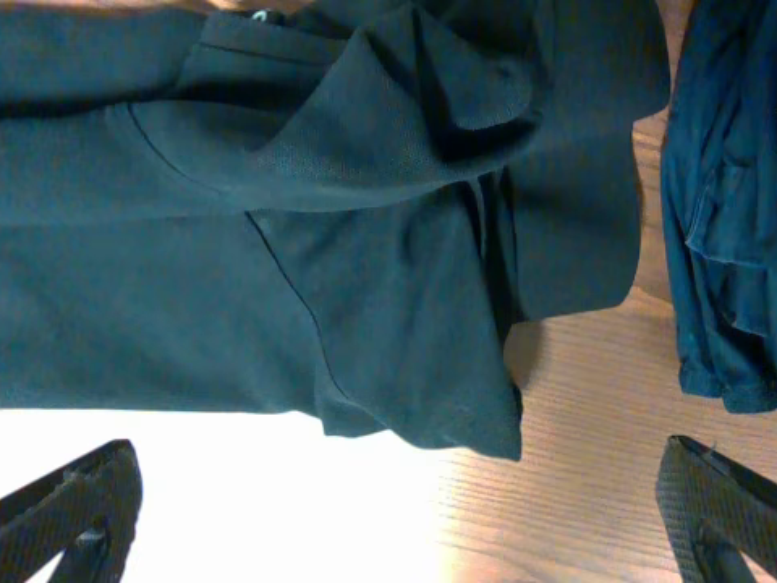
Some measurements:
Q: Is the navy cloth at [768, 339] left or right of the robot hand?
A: To reach the navy cloth at [768, 339], the hand has to go right.
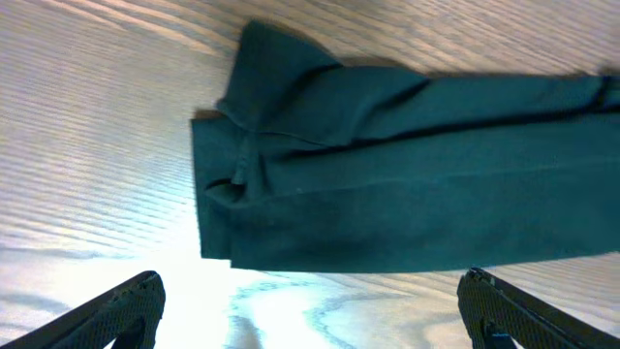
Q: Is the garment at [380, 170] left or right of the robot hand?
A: To reach the garment at [380, 170], the hand has to go right.
